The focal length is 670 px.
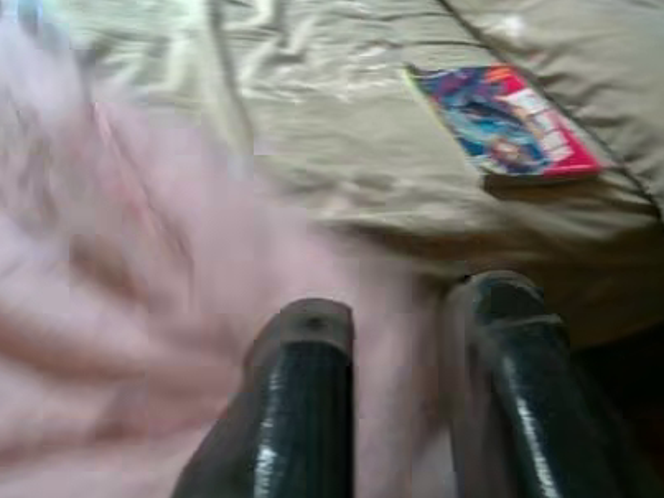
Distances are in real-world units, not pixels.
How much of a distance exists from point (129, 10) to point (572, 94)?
0.522 metres

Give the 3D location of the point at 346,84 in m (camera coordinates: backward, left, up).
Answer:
(-0.769, -0.016, 0.186)

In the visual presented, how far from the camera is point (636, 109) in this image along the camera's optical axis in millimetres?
713

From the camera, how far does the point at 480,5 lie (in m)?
0.889

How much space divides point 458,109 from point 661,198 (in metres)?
0.238

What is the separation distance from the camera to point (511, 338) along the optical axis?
7.4 centimetres

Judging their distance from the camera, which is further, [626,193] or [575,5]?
[575,5]

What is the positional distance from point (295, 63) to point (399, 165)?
0.201 meters

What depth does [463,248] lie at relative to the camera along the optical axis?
0.626 metres

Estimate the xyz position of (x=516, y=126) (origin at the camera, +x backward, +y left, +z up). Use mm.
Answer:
(-745, -207, 137)

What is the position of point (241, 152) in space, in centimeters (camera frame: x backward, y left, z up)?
(-62.9, 8.5, 8.9)

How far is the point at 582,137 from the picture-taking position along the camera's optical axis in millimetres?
756

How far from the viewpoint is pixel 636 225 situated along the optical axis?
0.694 m

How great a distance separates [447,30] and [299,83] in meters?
0.278

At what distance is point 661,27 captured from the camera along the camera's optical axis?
788 mm

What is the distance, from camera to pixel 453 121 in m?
0.741

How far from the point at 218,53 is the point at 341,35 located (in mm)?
177

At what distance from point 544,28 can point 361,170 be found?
1.131 feet

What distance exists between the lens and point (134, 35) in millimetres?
743
